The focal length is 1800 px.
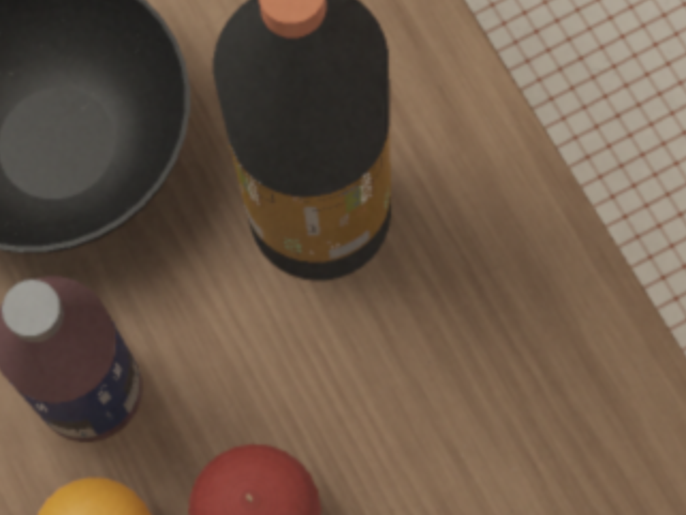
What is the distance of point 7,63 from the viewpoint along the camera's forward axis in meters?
1.144

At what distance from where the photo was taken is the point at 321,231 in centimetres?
101.8

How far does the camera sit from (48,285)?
3.030ft

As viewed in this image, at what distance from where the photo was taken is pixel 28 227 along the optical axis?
110.9cm

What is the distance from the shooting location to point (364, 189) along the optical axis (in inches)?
38.77

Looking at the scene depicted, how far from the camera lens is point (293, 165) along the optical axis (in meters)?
0.917

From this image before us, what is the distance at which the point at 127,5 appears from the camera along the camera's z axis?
43.70 inches

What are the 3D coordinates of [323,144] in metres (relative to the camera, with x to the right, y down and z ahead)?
(-0.010, -0.056, 0.892)

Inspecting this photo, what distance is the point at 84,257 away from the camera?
111.9 centimetres

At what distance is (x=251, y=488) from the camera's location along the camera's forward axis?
1001 mm
